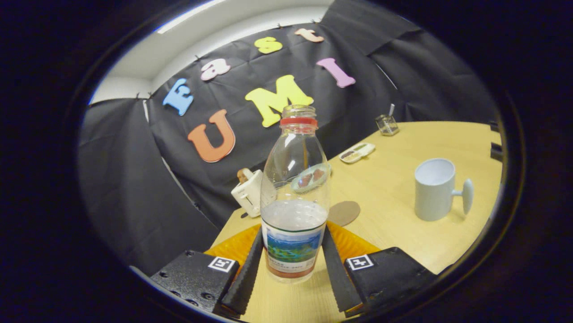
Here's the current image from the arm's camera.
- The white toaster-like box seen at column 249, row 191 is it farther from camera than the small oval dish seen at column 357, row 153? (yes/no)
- no
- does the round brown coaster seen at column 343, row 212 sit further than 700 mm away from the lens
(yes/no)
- no
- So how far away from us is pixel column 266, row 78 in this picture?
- 755 mm
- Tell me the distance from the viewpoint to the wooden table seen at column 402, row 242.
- 169 mm
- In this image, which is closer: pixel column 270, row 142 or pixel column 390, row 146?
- pixel column 390, row 146
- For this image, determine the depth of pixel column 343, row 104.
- 789 mm
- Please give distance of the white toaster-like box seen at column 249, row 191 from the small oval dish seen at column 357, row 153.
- 513 mm
